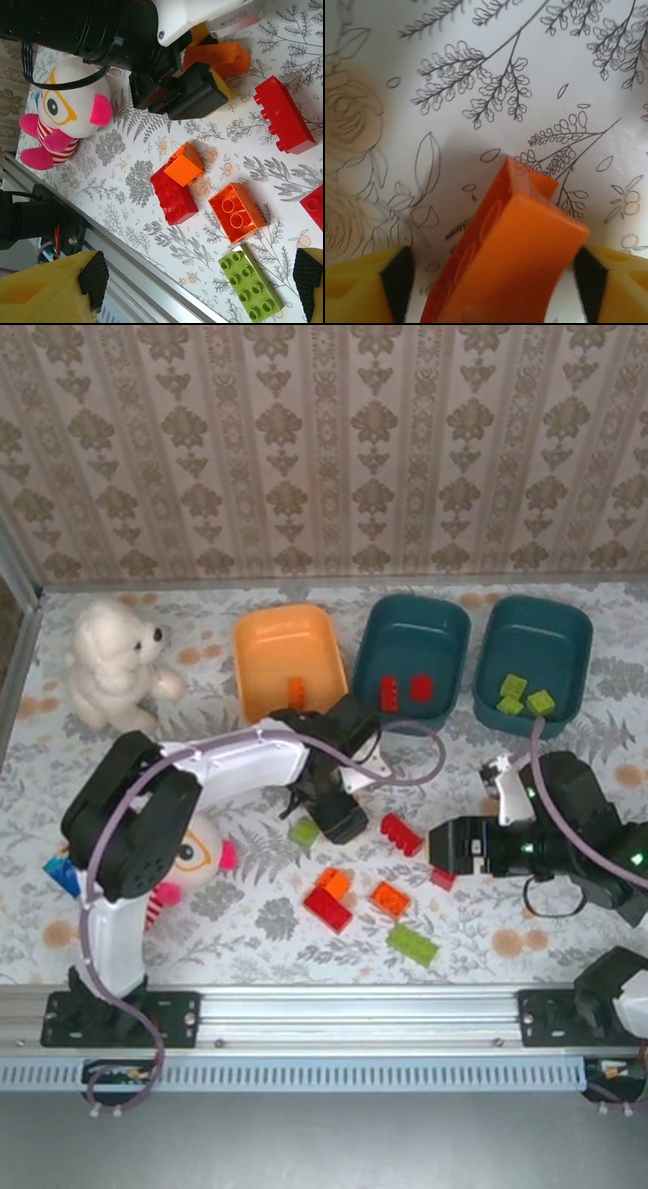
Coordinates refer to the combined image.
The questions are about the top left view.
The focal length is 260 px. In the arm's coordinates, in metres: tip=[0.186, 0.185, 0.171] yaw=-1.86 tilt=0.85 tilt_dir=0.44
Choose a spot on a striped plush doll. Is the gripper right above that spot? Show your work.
Striped plush doll: at (67, 108)
Spot straight below the gripper: (314, 225)
Gap right in the picture: about -0.276 m
Gap up in the picture: about 0.146 m
Picture right, in the arm's axes = (cos(yaw), sin(yaw)) = (cos(-1.86), sin(-1.86)) = (-0.285, -0.958)
Picture up, in the arm's axes = (-sin(yaw), cos(yaw)) = (0.958, -0.285)
Move = gap right * picture right + gap up * picture up = -0.276 * (-0.285, -0.958) + 0.146 * (0.958, -0.285) = (0.219, 0.223) m
New position = tip + move = (0.186, 0.185) + (0.219, 0.223) = (0.405, 0.408) m
Length of the move = sqrt(0.219^2 + 0.223^2) = 0.313 m
Lined up (within 0.02 m)? 0.313 >= 0.02, so no
